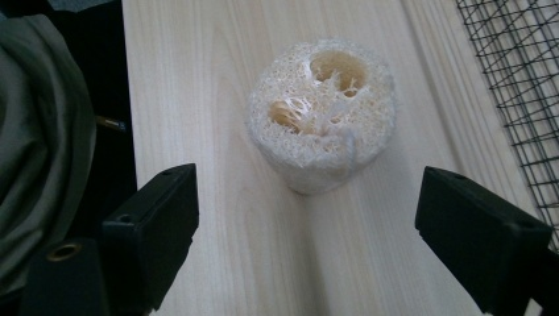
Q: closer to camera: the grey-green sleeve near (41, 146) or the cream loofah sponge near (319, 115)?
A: That's the cream loofah sponge.
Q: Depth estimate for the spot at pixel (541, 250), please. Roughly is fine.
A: 6 centimeters or so.
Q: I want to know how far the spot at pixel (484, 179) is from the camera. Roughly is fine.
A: 18 centimeters, roughly.
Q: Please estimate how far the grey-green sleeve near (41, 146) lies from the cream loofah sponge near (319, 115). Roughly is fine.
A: About 27 centimeters, straight-line.
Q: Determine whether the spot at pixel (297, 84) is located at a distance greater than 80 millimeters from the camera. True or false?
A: true
